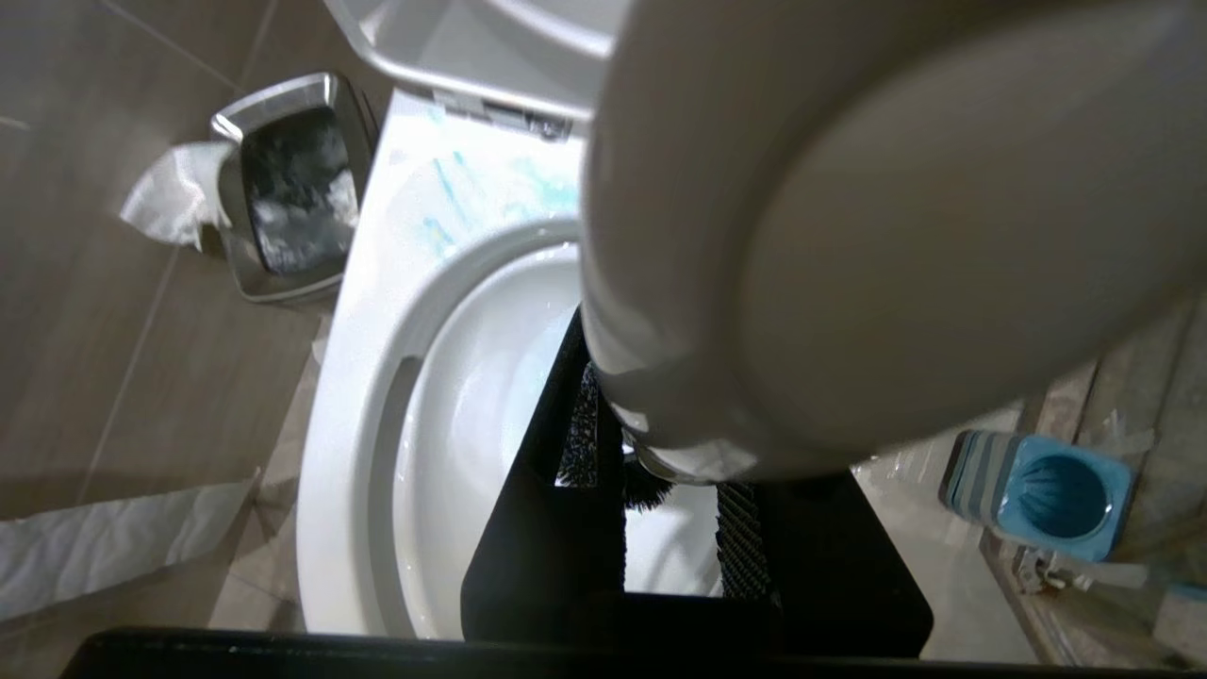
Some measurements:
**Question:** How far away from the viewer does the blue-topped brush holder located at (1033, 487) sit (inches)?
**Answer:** 23.5 in

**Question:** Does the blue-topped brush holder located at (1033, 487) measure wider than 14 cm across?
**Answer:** nope

